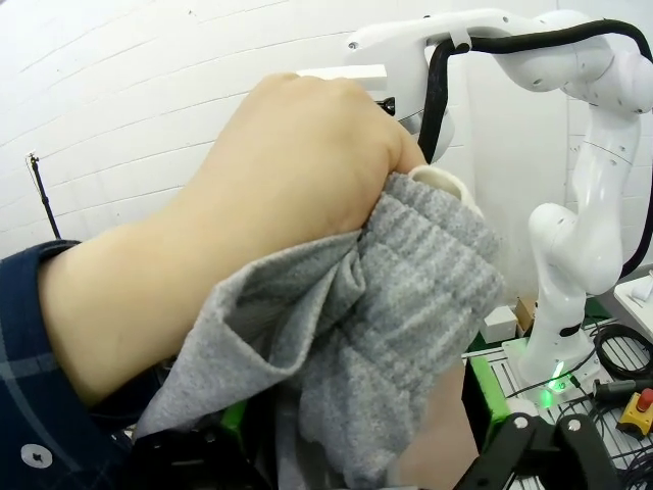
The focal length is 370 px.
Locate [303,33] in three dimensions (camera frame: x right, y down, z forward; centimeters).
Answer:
(-9.0, -93.4, 140.4)

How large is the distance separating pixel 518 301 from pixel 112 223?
84.08 inches

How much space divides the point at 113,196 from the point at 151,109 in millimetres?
507

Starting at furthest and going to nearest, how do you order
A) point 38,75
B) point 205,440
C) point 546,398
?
point 38,75
point 546,398
point 205,440

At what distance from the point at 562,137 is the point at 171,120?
188.3cm

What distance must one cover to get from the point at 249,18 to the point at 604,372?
1784 mm

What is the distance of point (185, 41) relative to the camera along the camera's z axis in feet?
4.62

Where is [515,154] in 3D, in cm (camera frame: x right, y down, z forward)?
(89.8, -44.6, 153.5)

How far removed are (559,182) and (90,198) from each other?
2.46m

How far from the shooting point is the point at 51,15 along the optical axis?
1.27 meters

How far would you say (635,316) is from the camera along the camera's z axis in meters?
0.75

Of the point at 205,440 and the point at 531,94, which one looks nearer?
the point at 205,440

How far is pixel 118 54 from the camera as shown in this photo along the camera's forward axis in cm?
141.4

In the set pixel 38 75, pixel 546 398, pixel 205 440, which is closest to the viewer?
pixel 205 440

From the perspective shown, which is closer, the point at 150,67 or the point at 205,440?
the point at 205,440

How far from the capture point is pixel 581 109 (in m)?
1.42

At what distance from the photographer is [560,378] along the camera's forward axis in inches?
26.05

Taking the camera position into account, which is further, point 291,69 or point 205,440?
point 291,69

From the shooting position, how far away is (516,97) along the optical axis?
56.08 inches

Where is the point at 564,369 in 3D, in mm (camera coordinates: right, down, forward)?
(525, 260, 657)

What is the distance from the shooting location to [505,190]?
5.276 feet

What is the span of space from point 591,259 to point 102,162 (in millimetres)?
2004

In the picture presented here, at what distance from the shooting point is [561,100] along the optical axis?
1413 mm
